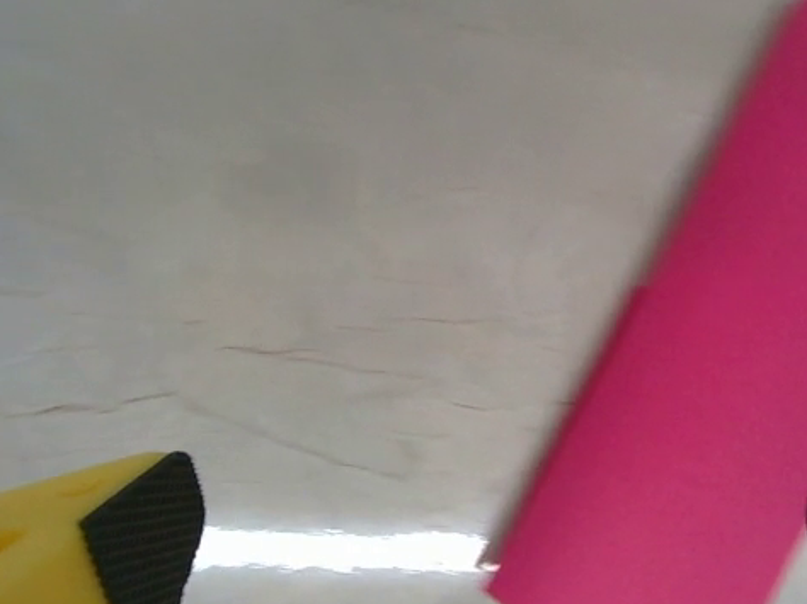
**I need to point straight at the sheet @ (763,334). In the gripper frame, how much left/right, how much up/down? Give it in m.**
Shift 0.081 m to the right and 0.045 m down.

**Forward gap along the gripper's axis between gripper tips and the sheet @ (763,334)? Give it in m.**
0.101 m or so.

